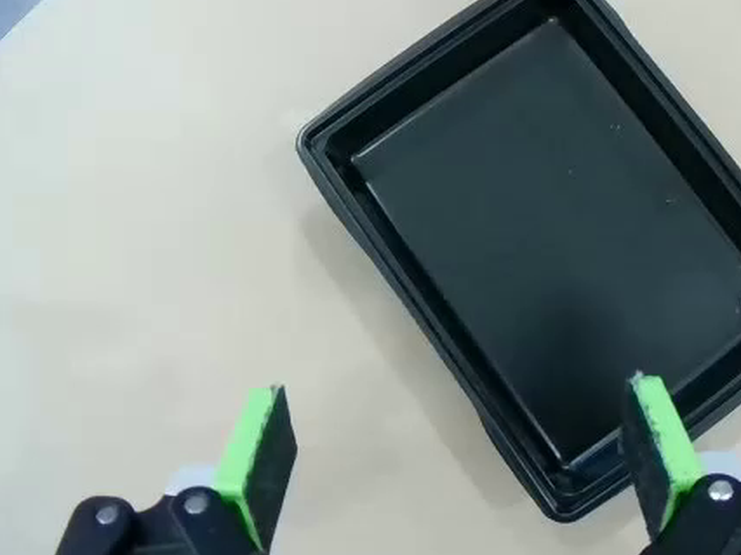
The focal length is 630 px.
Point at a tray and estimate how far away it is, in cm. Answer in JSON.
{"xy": [555, 218], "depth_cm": 26.2}
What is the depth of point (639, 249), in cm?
25.6
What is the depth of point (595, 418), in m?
0.246
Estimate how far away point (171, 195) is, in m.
0.287
